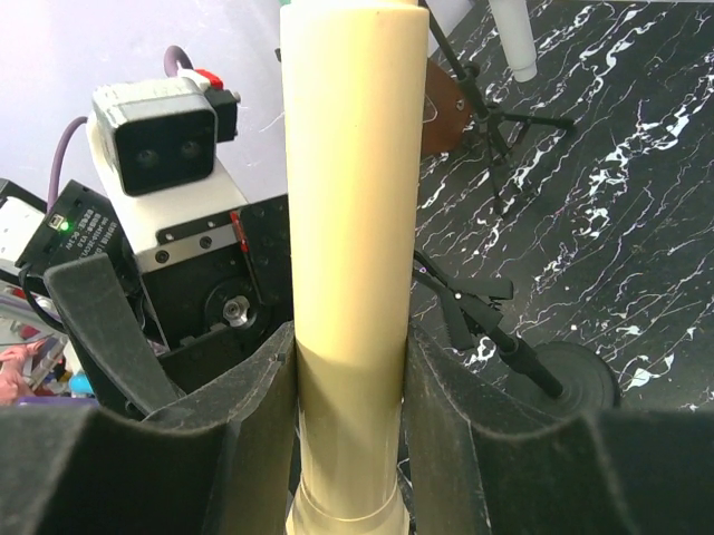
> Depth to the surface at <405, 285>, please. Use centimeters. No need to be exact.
approx. 11 centimeters
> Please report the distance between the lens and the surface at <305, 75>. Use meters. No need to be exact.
approx. 0.09 meters
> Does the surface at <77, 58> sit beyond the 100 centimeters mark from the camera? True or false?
false
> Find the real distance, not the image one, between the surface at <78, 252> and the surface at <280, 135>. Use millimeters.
approx. 709 millimeters
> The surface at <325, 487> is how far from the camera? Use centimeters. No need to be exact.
approx. 14 centimeters
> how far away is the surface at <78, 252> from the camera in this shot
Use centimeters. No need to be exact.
approx. 22 centimeters
